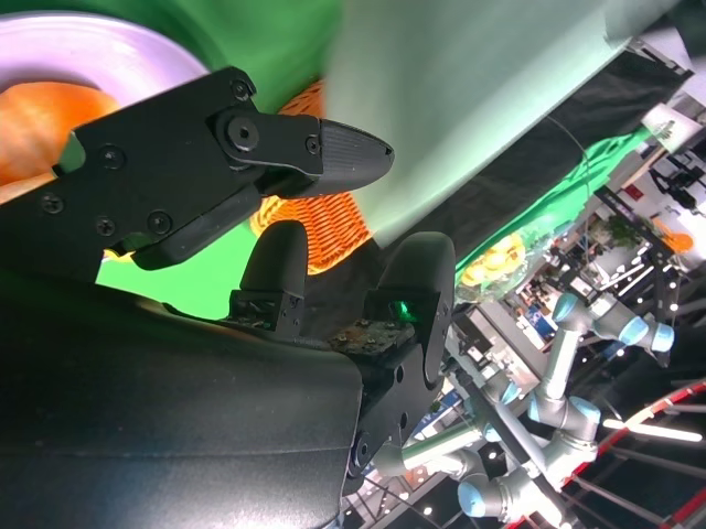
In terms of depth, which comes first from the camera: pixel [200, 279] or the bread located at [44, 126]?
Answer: That would be the bread located at [44, 126].
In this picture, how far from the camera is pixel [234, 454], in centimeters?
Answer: 6.0 centimeters from the camera.
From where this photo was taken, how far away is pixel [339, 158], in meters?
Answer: It's roughly 0.103 meters from the lens.
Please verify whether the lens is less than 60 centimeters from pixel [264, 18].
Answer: Yes
